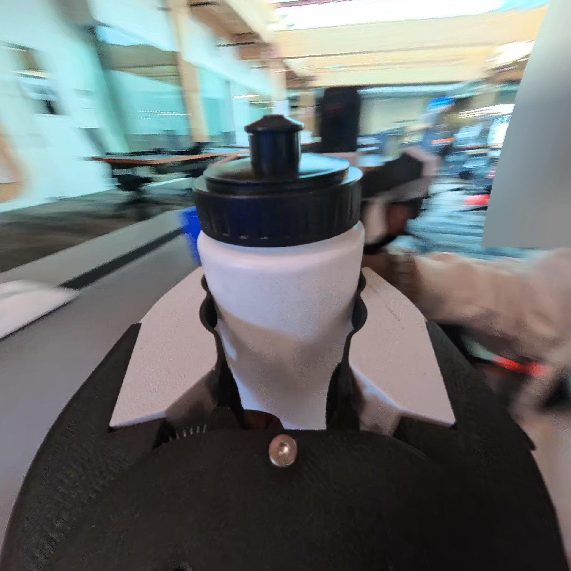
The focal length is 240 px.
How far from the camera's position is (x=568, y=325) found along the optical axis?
241mm

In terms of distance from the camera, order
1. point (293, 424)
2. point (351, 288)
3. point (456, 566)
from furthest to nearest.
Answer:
point (293, 424) > point (351, 288) > point (456, 566)

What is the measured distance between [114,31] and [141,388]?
641.1 centimetres

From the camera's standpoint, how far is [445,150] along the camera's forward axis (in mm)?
4724

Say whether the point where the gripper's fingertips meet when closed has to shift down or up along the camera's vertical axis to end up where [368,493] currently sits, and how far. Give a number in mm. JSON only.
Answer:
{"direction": "down", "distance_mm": 47}

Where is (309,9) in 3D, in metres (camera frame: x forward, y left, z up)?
(4.845, -0.490, 5.585)

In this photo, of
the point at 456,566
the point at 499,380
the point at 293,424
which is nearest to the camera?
the point at 456,566

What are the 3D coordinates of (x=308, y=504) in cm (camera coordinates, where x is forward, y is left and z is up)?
(4.2, -0.4, -3.9)

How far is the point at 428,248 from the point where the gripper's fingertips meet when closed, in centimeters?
264.9

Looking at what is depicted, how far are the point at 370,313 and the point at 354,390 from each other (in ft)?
0.104

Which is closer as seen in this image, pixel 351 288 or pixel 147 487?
pixel 147 487

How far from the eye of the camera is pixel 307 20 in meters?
4.943

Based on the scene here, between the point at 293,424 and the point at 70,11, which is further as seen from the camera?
the point at 70,11

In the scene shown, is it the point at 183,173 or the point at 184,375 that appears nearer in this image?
the point at 184,375

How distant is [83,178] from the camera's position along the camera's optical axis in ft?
13.900

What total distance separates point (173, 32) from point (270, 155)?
17.282 feet

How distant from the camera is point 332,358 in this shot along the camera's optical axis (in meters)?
0.109

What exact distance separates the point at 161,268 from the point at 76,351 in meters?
0.215

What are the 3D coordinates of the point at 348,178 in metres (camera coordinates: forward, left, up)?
(0.080, -0.021, 0.036)

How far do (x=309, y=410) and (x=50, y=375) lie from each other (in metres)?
0.301

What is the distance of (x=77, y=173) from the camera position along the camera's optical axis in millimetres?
4151

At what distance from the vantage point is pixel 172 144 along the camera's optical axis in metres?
3.662

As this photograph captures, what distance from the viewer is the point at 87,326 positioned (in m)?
0.326

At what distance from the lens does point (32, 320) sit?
33.0 centimetres

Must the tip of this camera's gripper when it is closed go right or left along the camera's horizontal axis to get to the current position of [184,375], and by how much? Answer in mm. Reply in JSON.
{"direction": "left", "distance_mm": 28}

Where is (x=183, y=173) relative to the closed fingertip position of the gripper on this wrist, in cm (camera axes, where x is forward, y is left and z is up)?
(346.8, 153.0, 167.8)

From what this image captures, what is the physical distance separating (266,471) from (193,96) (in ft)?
17.106
